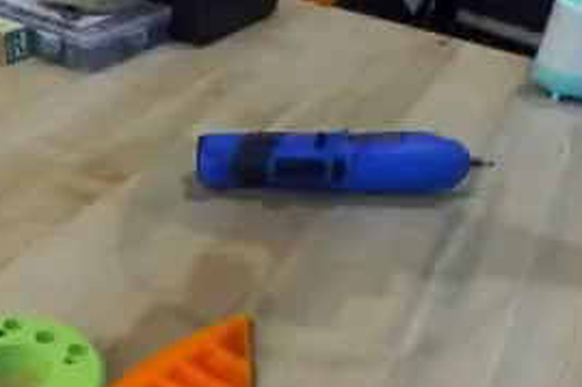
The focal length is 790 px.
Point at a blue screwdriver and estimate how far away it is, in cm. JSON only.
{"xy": [399, 163], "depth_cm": 56.1}
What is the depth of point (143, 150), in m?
0.603
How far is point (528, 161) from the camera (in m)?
0.670
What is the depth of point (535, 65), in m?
0.791
